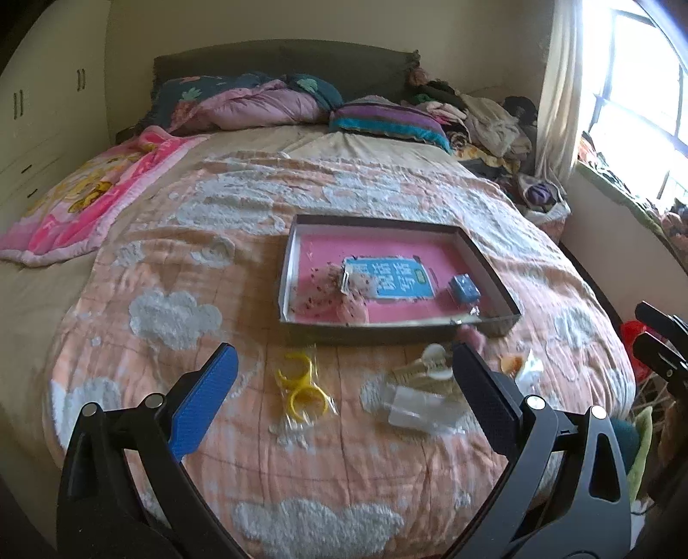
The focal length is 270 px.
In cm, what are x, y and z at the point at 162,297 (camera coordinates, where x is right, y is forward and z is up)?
(-24.6, 29.8, -3.1)

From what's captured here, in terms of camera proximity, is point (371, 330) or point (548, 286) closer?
point (371, 330)

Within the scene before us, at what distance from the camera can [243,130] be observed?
1.119m

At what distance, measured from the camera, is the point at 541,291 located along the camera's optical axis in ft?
1.298

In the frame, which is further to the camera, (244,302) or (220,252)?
(220,252)

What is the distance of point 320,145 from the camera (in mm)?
895

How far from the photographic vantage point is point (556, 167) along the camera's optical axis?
130.7cm

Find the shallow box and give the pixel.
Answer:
(297, 241)

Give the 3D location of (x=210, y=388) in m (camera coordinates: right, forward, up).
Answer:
(-0.049, 0.082, -0.042)

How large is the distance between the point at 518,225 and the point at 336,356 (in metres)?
0.620

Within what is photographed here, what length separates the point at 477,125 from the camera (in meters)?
1.438

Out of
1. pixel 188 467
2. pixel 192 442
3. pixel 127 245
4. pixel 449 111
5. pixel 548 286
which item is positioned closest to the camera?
pixel 192 442

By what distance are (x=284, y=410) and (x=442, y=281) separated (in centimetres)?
28.7

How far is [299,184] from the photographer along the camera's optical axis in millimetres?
593

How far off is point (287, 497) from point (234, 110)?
4.540 ft

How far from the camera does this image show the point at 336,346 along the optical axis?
0.282 metres

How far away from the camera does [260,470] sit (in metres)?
0.178

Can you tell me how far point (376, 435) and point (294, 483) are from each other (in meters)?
0.089
